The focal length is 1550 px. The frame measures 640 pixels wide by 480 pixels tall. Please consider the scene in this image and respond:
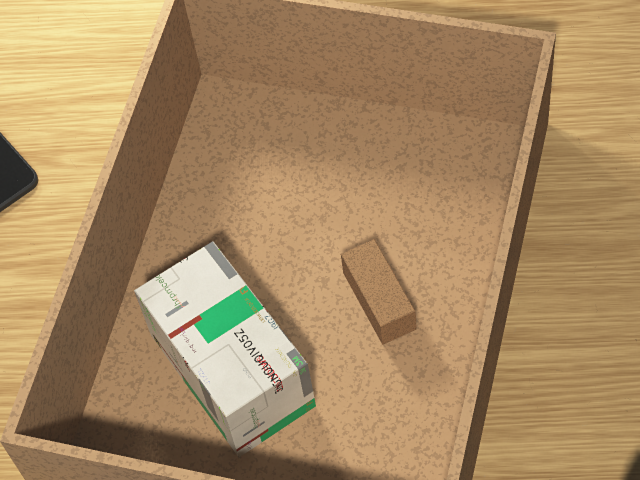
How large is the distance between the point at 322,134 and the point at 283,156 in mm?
37

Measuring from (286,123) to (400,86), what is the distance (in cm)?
10.0

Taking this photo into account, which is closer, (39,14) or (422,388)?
(422,388)

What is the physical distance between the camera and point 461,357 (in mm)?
1160

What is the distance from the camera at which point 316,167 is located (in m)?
1.254

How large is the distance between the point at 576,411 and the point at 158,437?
0.307 metres

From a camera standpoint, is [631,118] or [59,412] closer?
[59,412]

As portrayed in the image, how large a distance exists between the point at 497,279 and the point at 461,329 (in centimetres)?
12.1

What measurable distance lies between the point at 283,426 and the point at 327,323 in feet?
0.299

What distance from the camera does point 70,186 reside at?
49.89 inches

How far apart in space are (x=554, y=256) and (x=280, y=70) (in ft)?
0.896

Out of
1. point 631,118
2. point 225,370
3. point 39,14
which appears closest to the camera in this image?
point 225,370

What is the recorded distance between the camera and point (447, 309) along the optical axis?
1181 millimetres

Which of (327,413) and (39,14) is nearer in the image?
(327,413)

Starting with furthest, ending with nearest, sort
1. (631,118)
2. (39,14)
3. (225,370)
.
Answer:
(39,14) → (631,118) → (225,370)

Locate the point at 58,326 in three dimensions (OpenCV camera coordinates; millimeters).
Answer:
(-181, 60, 1075)

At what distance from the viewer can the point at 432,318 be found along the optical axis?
46.37 inches

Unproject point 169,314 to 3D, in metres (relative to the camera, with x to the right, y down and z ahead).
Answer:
(-0.108, 0.053, 1.112)

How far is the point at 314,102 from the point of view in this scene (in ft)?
4.222

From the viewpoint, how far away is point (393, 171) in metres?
1.247

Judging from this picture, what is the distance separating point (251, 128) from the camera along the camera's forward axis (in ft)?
4.195

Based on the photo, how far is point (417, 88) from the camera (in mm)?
1251

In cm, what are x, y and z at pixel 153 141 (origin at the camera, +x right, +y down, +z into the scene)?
(-13.0, -7.7, 121.3)
